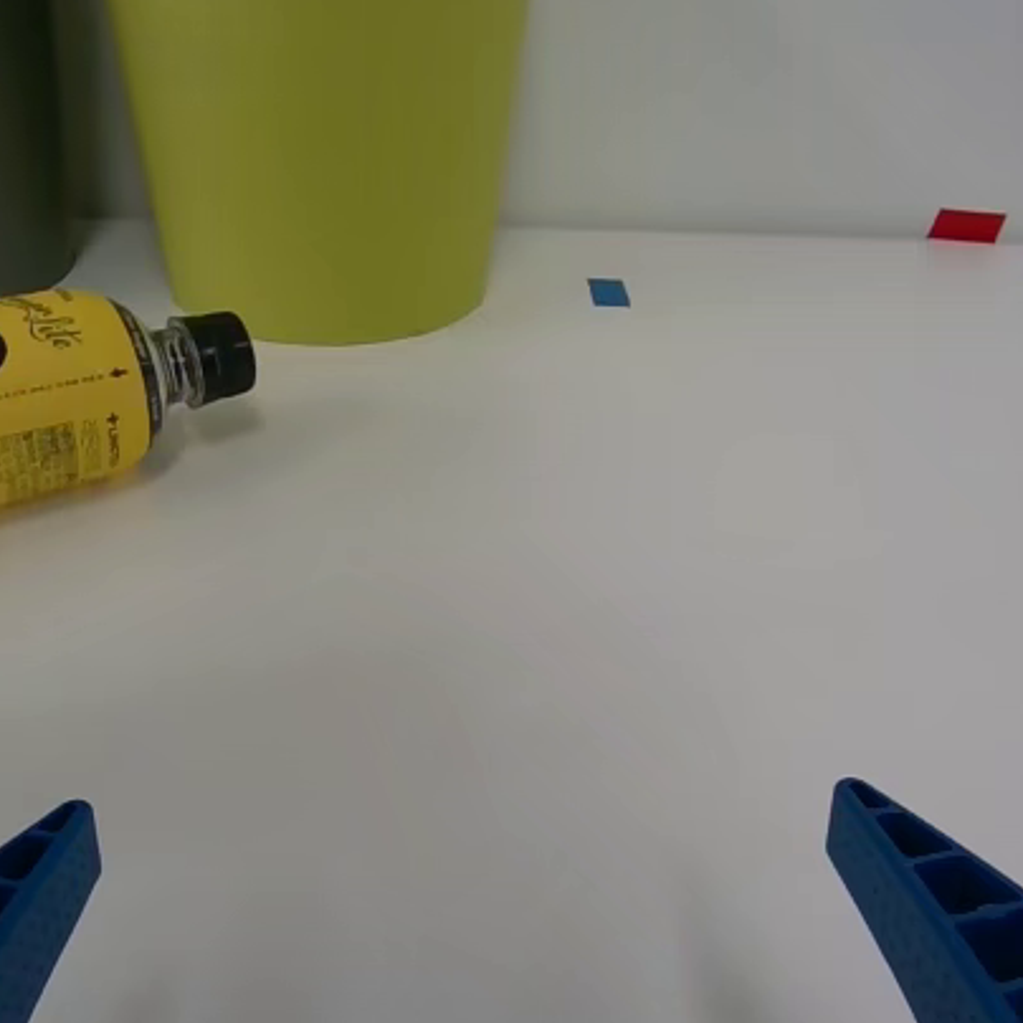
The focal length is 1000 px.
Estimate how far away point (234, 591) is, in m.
0.296
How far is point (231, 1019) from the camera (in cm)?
18.8
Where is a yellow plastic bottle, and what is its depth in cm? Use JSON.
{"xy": [16, 408], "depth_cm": 29.4}
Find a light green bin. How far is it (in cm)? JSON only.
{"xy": [325, 16], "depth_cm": 36.0}
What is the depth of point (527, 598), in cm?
30.0
